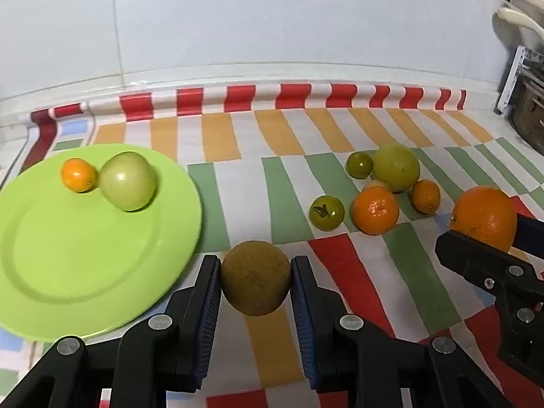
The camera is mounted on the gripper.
Input: Which side edge, right or left, could the green plate seen at (60, 262) reach with the shorter sideways trip?
Output: left
Input: Would a student be correct in claiming the camera is closer to the dull yellow fruit seen at (257, 278) than to the small orange fruit seen at (77, 173)?
Output: yes
Input: If the frame were rotated by two half-turns, where would the dull yellow fruit seen at (257, 278) sit relative to the small orange fruit seen at (77, 173), left or right?
Output: right
Input: To make the dull yellow fruit seen at (257, 278) bump the small orange fruit seen at (77, 173) by a sideways shove, should the shove go rightward or leftward, as the camera sees it?
Output: leftward
Input: Moving your eyes downward from the top of the picture, which do you hit first: the small orange fruit seen at (77, 173) or the dull yellow fruit seen at (257, 278)?
Output: the small orange fruit
Input: Compared with the green tomato seen at (327, 212), does the dull yellow fruit seen at (257, 278) need the focus ring turned more toward infinity?
Output: no
